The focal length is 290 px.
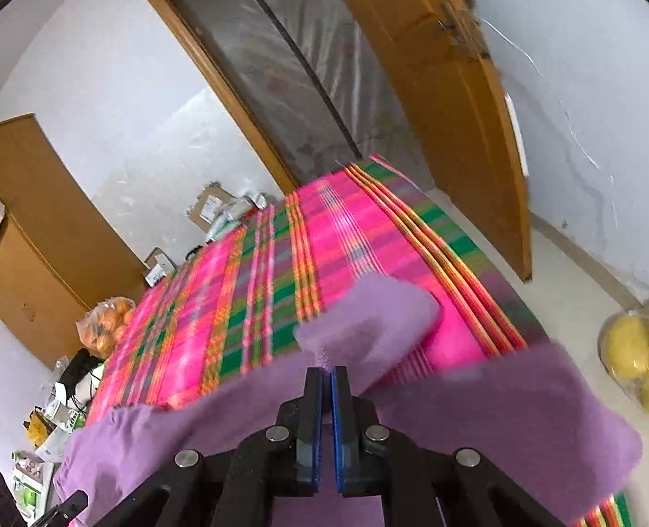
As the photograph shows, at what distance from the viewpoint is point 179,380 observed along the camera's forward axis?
1.106ft

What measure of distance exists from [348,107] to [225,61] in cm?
76.6

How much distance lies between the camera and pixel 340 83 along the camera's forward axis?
1464 mm

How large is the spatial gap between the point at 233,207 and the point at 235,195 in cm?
21.8

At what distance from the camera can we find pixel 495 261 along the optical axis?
112.6 cm

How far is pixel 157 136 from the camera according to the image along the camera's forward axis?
121.3 centimetres

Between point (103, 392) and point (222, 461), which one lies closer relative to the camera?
point (222, 461)

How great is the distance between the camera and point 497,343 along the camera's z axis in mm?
176

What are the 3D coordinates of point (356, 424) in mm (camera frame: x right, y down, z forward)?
(10, 49, 79)

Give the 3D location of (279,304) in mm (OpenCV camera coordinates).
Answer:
(-55, 49, 350)

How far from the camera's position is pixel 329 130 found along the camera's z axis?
160.6 cm

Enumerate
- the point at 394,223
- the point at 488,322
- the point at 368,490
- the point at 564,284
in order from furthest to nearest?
the point at 564,284 > the point at 394,223 > the point at 488,322 > the point at 368,490

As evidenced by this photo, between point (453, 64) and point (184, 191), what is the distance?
53.48 inches

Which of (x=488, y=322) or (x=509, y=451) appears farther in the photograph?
(x=488, y=322)

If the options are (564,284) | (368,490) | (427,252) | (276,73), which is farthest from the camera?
(276,73)

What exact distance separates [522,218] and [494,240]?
0.359m

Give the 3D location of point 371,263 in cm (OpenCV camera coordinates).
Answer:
(5.2, -0.1, 32.3)

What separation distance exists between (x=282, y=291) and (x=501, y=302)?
25.7 cm

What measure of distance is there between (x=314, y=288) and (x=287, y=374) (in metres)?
0.125

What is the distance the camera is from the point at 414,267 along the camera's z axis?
282mm

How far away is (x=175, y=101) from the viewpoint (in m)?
1.144

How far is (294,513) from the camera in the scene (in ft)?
0.467

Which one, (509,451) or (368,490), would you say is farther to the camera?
(509,451)
